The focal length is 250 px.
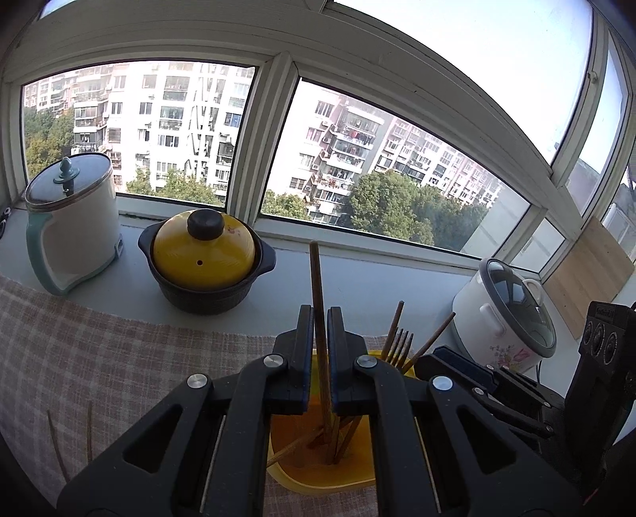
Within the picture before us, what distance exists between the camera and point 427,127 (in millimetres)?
391

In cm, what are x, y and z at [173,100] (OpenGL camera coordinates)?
(-24.8, 25.8, -30.5)

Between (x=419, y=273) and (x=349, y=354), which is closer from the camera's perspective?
(x=349, y=354)

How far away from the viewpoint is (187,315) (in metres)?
0.30

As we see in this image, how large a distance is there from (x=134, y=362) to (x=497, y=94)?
33.04 inches

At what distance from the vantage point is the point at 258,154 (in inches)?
14.02

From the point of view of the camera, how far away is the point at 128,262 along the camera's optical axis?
320mm

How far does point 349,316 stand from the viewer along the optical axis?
0.41 m

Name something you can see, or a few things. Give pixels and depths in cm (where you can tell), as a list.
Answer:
- pale windowsill (358,286): 47.8 cm
- window (397,167)
- checked cloth (99,358)
- yellow lid (206,262): 27.1 cm

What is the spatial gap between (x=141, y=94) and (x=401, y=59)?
0.43m

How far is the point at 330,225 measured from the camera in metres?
0.55

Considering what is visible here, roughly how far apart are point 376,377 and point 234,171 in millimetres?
410

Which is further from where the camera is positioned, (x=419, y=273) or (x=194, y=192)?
(x=419, y=273)

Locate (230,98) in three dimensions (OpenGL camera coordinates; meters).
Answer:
(-0.146, 0.253, -0.330)

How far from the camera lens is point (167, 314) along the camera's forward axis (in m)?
0.29

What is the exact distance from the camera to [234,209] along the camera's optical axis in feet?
1.45

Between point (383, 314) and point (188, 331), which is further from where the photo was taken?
point (383, 314)

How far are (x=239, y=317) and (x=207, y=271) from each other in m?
0.10
